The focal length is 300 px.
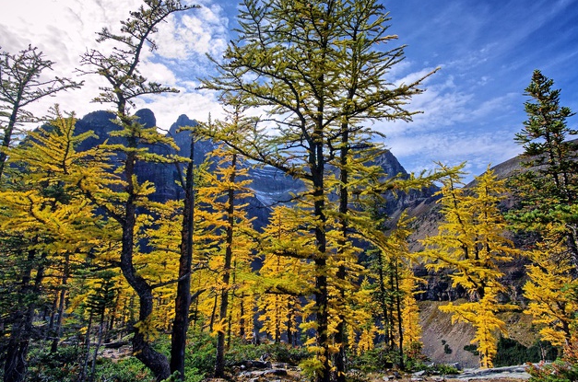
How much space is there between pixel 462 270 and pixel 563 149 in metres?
8.45

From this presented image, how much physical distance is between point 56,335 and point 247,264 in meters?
9.76

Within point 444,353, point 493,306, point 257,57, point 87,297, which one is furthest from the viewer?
point 444,353

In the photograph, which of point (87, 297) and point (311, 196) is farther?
point (87, 297)

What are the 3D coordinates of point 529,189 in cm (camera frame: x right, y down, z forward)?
(1375, -13, 1623)

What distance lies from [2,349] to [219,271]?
1031 cm

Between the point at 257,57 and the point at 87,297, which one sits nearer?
the point at 257,57

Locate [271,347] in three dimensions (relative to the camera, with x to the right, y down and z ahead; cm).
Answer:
(-107, 1080, 2208)

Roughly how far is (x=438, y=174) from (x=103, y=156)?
46.8ft

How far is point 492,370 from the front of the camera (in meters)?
15.0

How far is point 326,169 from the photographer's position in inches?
500

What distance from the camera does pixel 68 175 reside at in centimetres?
988

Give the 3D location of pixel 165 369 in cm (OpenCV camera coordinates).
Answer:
(-409, 599, 1109)

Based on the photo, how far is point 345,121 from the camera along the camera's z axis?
11041 mm

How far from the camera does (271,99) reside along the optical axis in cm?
967

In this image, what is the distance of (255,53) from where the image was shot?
27.7ft

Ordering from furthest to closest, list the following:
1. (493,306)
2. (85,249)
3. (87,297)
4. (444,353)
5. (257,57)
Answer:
(444,353)
(493,306)
(87,297)
(85,249)
(257,57)

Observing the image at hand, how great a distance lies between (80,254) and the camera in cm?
1147

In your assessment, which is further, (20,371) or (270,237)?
(20,371)

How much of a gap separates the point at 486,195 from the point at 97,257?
1933cm

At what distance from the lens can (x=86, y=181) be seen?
10072mm

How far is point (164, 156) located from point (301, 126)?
507 cm

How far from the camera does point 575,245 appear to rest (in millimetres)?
13898
